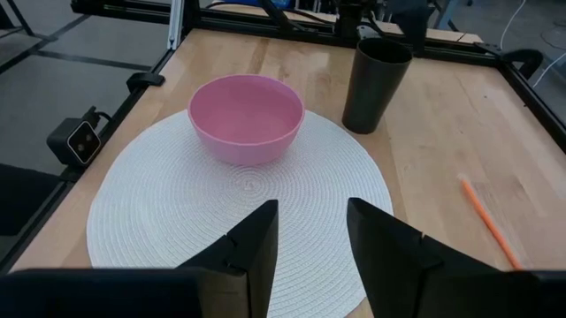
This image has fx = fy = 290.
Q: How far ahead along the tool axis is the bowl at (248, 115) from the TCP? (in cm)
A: About 33.4 cm along the axis.
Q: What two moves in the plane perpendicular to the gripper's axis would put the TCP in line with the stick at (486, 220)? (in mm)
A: Move 251 mm right and 145 mm down.
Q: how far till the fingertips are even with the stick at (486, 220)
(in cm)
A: About 21.8 cm.
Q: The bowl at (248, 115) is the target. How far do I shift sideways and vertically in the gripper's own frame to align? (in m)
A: Go 0.065 m left and 0.033 m down.
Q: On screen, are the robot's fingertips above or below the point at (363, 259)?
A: The robot's fingertips appear above the point at (363, 259) in the image.
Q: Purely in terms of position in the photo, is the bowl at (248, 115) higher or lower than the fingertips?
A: In the photo, the bowl at (248, 115) appears higher than the fingertips.
